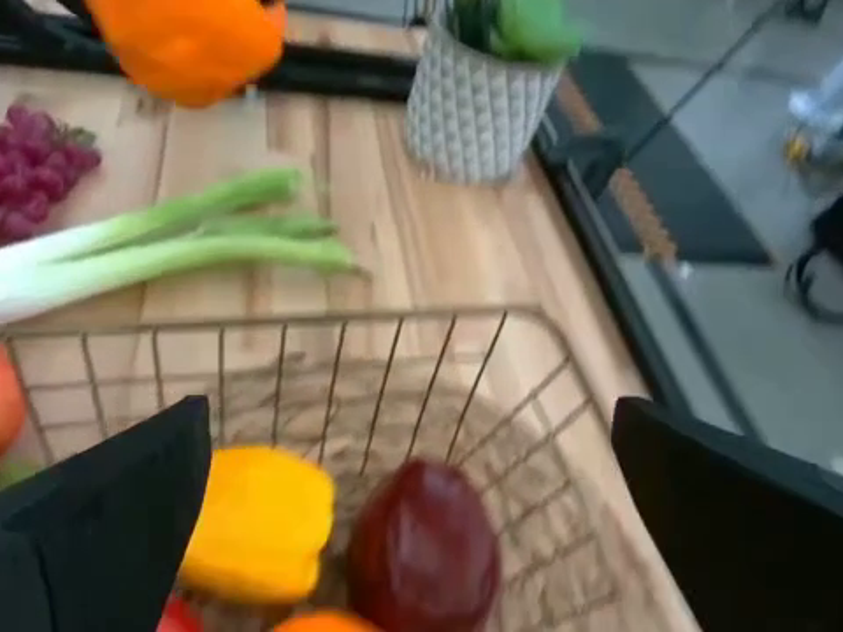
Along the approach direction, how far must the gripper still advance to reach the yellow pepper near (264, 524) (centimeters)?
11.2cm.

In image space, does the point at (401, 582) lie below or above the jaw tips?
Below.

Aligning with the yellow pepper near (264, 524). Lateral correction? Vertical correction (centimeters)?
5.7cm left, then 12.2cm down.

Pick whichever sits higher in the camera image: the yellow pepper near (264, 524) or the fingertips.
The fingertips.

